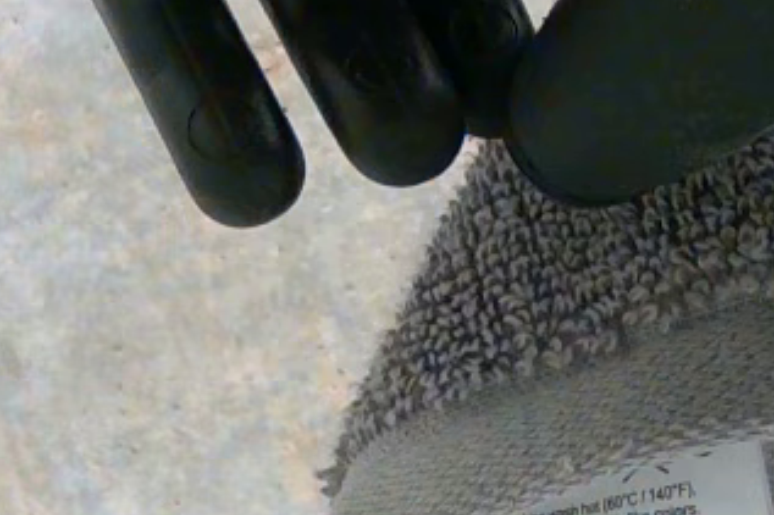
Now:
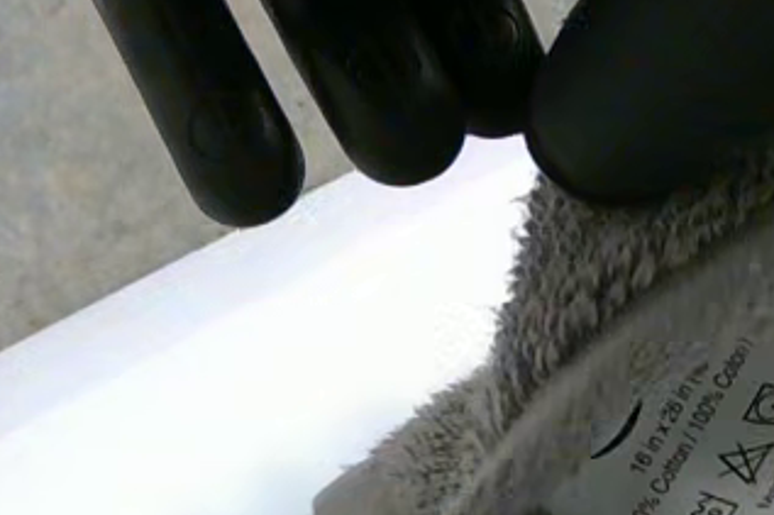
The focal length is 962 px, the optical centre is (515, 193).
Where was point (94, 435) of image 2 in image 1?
out of view
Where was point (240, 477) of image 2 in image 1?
out of view
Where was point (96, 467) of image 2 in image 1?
out of view
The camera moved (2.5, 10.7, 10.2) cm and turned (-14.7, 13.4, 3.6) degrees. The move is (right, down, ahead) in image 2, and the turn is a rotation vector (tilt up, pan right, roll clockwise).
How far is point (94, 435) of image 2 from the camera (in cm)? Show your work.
Match in image 1: out of view, so can't triangulate
Estimated depth: about 38.3 cm
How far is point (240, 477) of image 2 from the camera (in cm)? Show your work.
Match in image 1: out of view, so can't triangulate
Estimated depth: about 32.6 cm
